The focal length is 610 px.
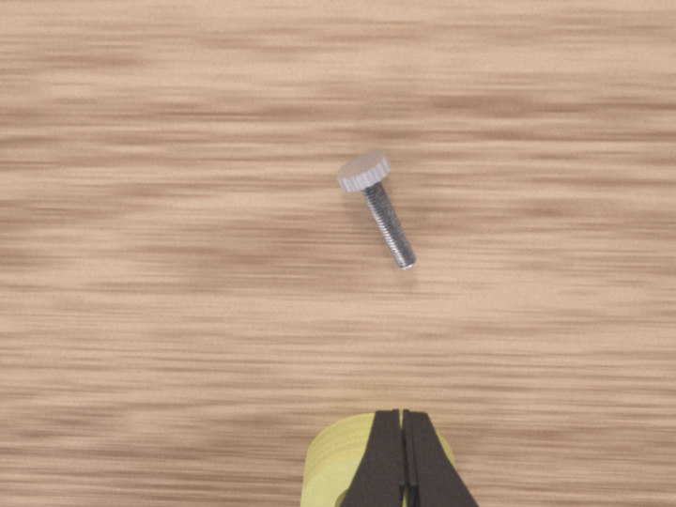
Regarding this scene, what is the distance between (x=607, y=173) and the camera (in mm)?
166

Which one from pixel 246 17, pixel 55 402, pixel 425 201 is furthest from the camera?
pixel 55 402

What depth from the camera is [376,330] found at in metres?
0.196

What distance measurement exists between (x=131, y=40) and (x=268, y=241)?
65mm

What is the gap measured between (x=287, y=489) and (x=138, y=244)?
0.376 feet

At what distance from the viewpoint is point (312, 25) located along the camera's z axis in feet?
0.493

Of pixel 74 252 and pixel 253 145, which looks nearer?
pixel 253 145

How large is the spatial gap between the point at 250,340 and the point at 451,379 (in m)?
0.068

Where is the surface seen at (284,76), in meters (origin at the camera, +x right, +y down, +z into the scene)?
(-0.014, -0.045, 0.157)

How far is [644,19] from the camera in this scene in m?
0.146

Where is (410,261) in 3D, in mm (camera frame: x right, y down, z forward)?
(20, 2, 171)

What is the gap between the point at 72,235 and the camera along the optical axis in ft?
0.603

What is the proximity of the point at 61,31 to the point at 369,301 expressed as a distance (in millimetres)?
112

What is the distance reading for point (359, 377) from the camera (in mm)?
206

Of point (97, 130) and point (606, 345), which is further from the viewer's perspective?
point (606, 345)

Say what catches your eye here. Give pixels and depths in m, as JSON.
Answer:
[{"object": "bolt", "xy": [368, 180], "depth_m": 0.155}]

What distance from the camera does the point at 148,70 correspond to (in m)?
0.158

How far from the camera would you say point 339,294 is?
0.623ft
